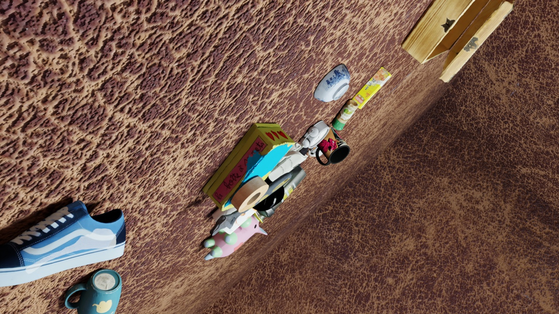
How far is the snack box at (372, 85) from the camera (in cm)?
131.8
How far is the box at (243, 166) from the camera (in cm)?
96.0
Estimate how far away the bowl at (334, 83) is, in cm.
102.5
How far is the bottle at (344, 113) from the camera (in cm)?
133.7
